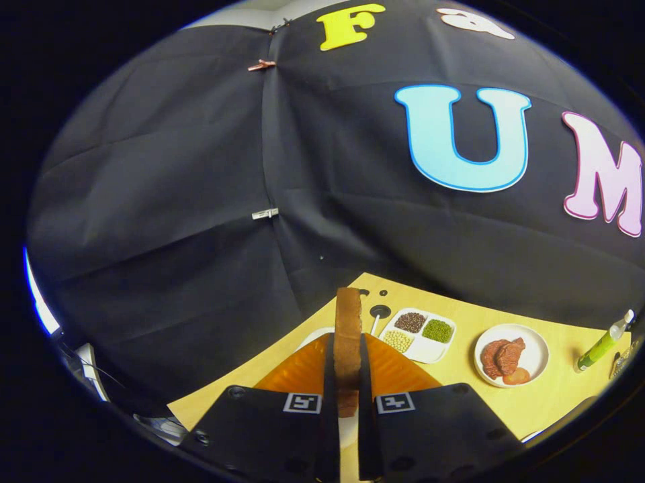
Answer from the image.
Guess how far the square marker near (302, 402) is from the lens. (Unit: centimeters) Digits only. 5.6
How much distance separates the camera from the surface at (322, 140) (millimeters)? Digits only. 656
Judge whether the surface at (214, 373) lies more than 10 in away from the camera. Yep.
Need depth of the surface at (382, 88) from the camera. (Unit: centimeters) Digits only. 44.8
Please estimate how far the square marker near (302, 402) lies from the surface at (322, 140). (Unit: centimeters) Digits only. 74.7
